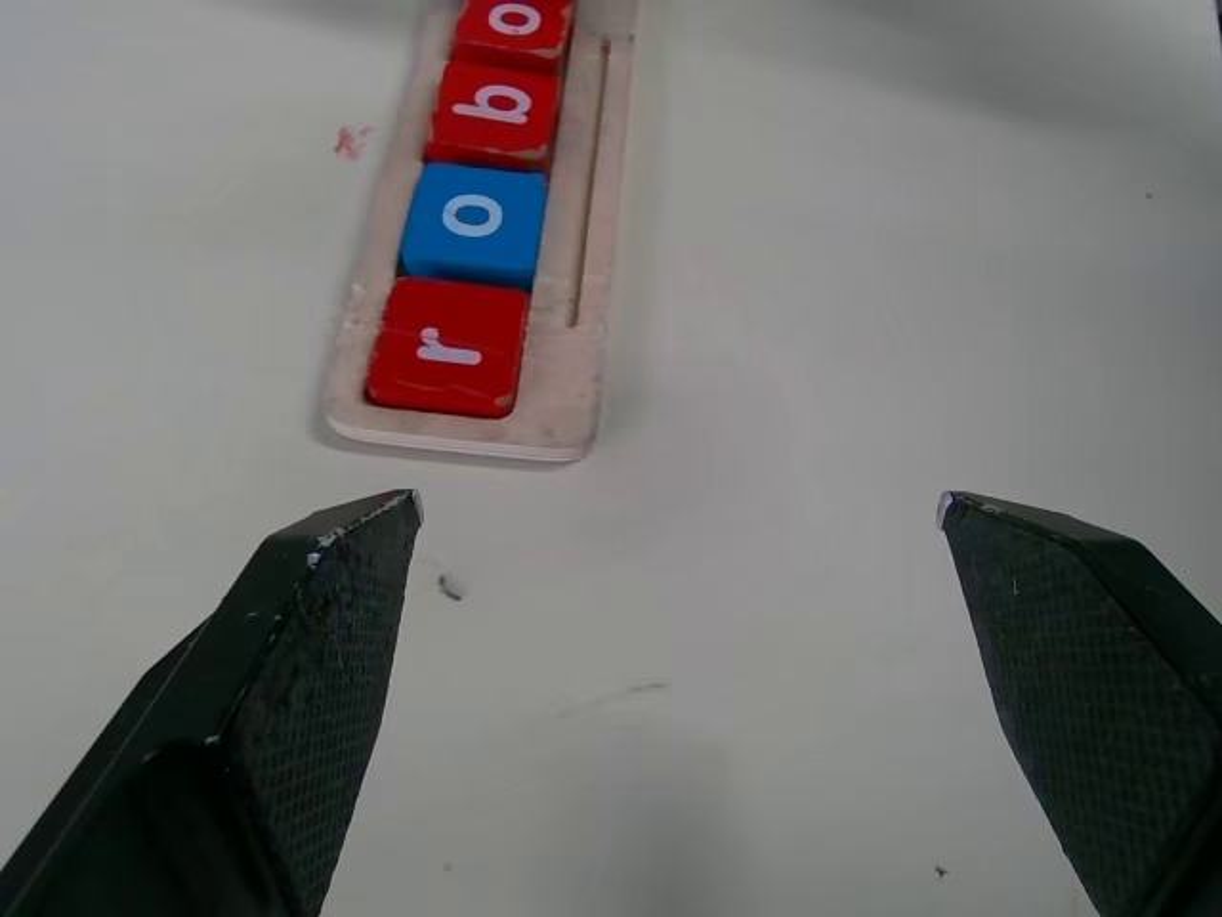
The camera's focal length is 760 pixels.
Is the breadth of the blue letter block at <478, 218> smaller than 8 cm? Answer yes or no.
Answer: yes
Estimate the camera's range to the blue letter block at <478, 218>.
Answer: 17.8 cm
